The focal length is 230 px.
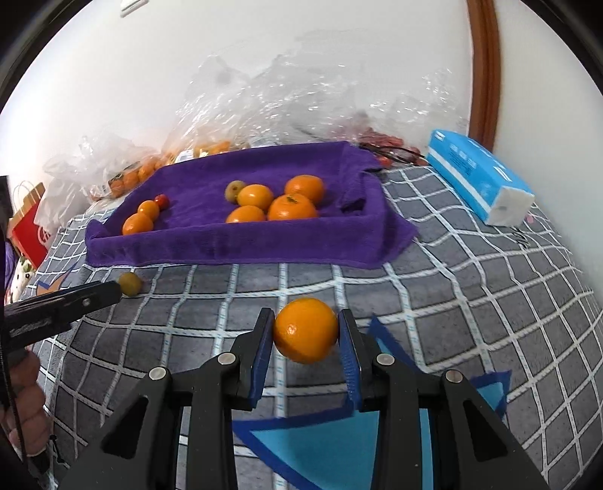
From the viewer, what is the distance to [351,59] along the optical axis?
13.05 inches

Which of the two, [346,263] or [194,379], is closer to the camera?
[194,379]

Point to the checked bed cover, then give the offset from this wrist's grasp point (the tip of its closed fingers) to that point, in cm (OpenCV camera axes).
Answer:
(471,287), offset (12.6, -1.3, 1.6)

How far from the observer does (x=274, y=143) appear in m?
0.34

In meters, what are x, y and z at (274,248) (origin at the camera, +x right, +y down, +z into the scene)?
(-0.025, -0.007, 0.183)

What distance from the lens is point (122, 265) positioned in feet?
0.67

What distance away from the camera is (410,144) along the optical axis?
344 millimetres

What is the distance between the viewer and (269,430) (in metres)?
0.10

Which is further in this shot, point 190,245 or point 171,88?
point 171,88

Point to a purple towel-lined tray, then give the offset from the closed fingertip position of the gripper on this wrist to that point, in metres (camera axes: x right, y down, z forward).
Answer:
(241,241), offset (-0.053, -0.049, 0.053)

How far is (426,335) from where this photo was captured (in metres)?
0.13

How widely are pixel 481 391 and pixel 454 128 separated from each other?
0.47 meters

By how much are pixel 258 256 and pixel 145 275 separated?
125 mm

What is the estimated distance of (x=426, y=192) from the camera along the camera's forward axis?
0.822ft

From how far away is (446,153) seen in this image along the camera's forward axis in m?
0.24

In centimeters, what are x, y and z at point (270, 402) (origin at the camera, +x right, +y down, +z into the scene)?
(-2.0, 8.2, 11.1)

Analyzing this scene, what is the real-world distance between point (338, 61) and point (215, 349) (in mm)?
509

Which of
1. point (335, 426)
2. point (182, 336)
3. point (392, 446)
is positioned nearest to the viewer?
point (392, 446)

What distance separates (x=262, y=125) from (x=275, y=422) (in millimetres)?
387
